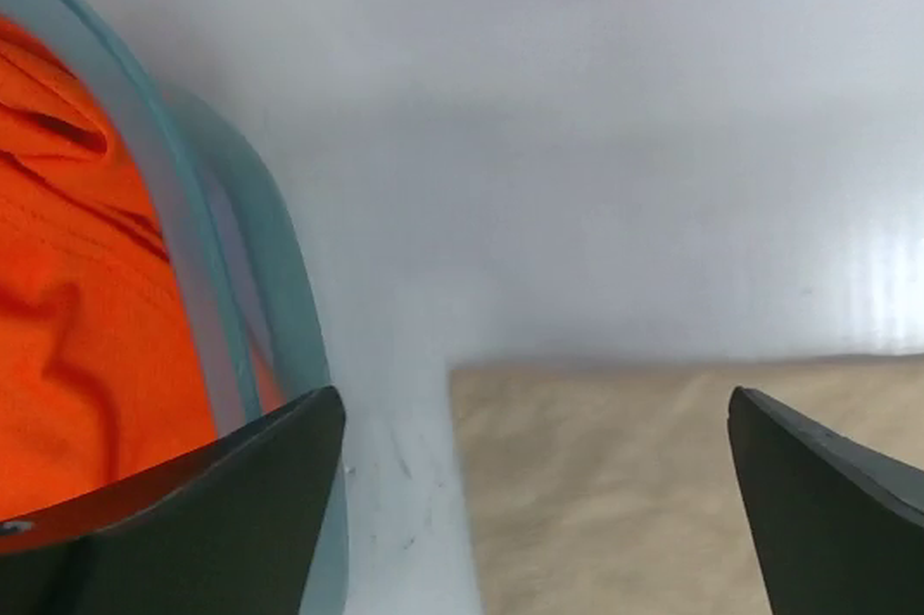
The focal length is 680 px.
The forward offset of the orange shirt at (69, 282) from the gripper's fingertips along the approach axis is 6.6 cm.
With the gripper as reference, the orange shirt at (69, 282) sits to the left.
